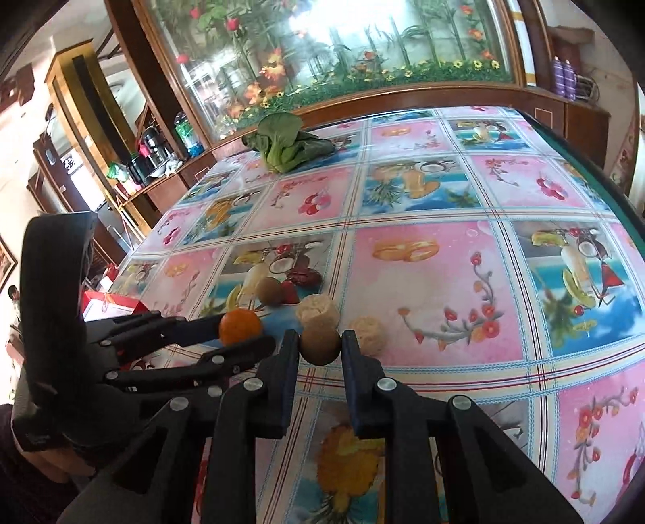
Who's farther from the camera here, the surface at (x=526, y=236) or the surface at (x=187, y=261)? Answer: My answer is the surface at (x=187, y=261).
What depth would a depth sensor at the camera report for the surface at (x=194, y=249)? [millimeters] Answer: Its depth is about 309 mm.
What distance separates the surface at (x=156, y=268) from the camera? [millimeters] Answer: The camera is 325 mm from the surface at (x=156, y=268).
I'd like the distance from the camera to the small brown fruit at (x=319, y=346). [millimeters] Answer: About 109 mm.
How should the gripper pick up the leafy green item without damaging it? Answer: Gently, around its firm base
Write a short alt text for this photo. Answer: A black gripper reaches over a table with a colourful patterned cloth and a few small pieces of produce on it.
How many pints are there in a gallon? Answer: There are eight pints in a gallon.
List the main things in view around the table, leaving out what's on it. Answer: Aquarium-like glass panel, wooden frame, purple bottles, black gripper
